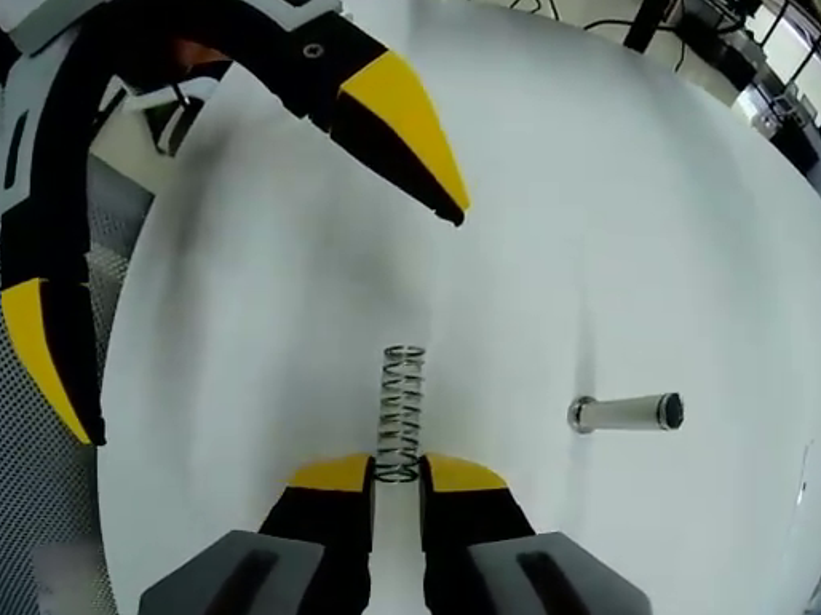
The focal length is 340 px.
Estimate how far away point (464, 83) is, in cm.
18.2
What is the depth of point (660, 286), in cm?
14.0
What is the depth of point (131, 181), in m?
0.153
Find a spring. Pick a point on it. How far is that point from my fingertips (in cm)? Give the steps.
Where the fingertips would meet: pixel (395, 464), depth ~ 12.5 cm
Spring: pixel (404, 396), depth ~ 12.5 cm
Forward = object depth - fingertip depth = 12.5 - 12.5 = 0.0 cm
Right of the fingertips ~ 0.3 cm
Down from the fingertips ~ -2.9 cm
Total distance = sqrt(forward**2 + right**2 + down**2) = sqrt(0.0**2 + 0.3**2 + (-2.9)**2) = 2.9 cm
